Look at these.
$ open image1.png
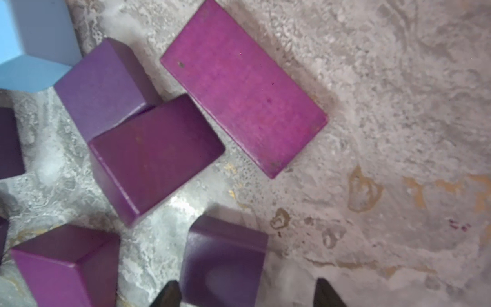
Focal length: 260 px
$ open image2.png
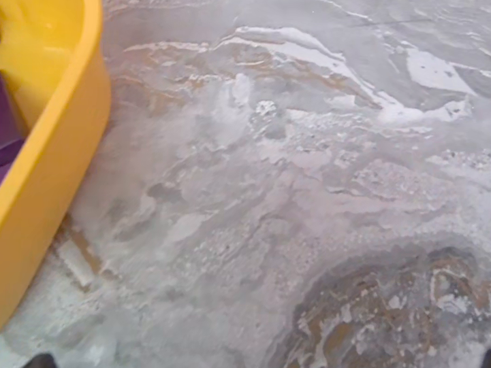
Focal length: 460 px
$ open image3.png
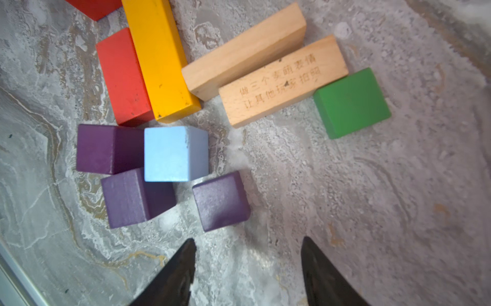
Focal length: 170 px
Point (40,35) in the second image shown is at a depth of 22cm.
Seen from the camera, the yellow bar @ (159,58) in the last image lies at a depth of 12cm.
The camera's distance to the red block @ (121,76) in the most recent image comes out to 12cm.
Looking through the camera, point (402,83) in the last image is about 11cm away.
